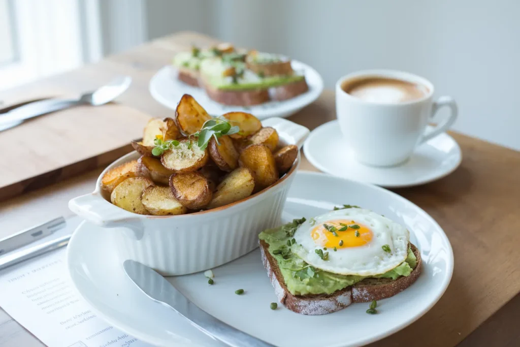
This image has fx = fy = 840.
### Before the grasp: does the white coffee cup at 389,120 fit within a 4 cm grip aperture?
No.

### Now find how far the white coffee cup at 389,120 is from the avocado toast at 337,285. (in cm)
25.6 cm.

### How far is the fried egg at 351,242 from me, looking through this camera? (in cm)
62.7 cm.

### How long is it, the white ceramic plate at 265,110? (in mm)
202 mm.

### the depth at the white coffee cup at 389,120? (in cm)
81.2 cm.

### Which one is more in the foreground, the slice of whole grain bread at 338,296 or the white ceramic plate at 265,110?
The slice of whole grain bread.

